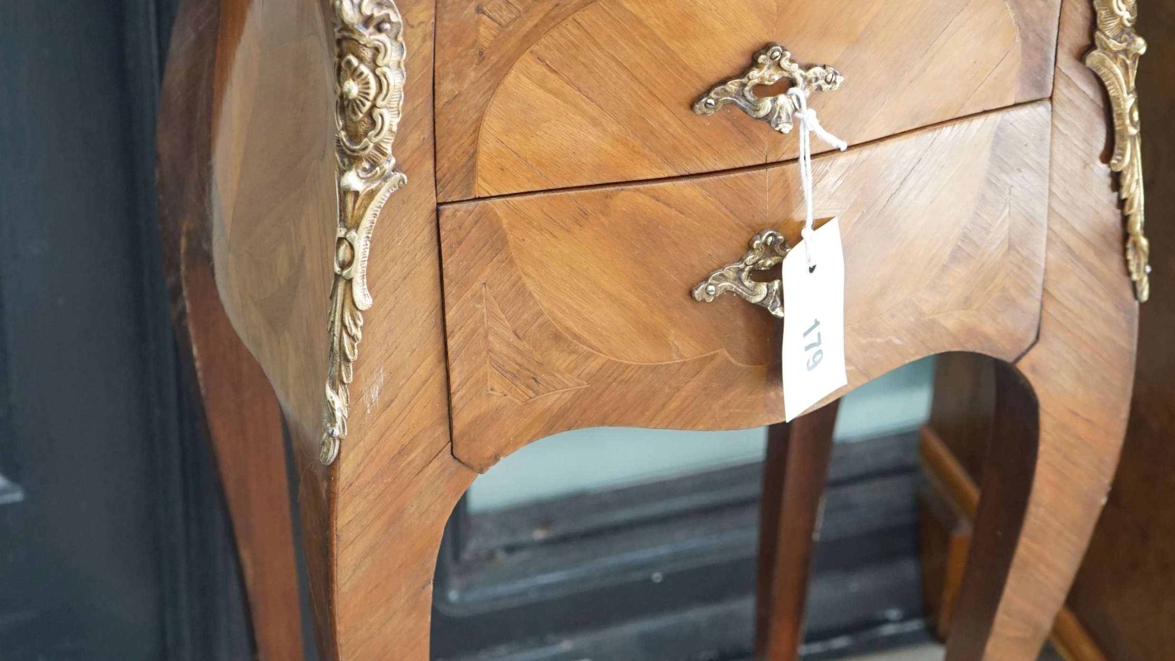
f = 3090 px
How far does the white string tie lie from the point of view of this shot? 4.0 feet.
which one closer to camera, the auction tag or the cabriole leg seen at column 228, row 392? The auction tag.
